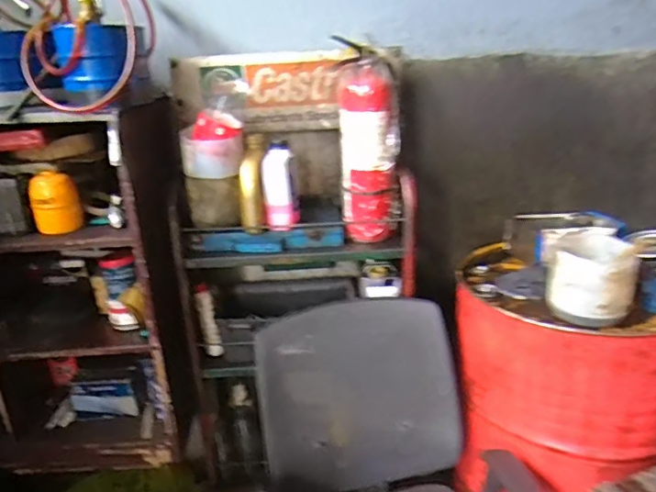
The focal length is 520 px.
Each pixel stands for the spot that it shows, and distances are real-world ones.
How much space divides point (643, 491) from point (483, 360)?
42.5 cm

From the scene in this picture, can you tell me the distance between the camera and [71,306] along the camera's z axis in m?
1.49

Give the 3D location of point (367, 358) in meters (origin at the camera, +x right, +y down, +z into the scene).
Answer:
(0.104, 0.296, 1.377)

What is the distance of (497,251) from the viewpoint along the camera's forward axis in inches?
62.46

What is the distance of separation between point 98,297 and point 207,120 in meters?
0.57

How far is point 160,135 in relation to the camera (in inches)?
52.97

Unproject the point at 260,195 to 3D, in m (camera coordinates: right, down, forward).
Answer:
(-0.176, -0.130, 1.357)

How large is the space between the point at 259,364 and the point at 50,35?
876 mm

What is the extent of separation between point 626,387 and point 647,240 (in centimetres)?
36.7

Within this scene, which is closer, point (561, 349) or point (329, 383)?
point (561, 349)

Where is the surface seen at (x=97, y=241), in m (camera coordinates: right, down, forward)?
(-0.530, -0.009, 1.203)

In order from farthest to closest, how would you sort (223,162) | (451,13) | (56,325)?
(451,13), (56,325), (223,162)

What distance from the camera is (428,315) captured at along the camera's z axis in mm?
1288

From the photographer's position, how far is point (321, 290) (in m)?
1.62

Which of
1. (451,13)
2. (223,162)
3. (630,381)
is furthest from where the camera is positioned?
(451,13)

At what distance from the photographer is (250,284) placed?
1.70 meters

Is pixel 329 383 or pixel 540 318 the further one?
pixel 329 383

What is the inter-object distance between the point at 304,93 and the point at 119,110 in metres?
0.52

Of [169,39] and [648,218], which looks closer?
[169,39]

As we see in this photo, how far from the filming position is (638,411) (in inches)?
44.44

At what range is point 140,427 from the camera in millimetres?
1451

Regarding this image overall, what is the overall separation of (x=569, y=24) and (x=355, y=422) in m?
1.34

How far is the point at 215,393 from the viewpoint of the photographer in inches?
67.61
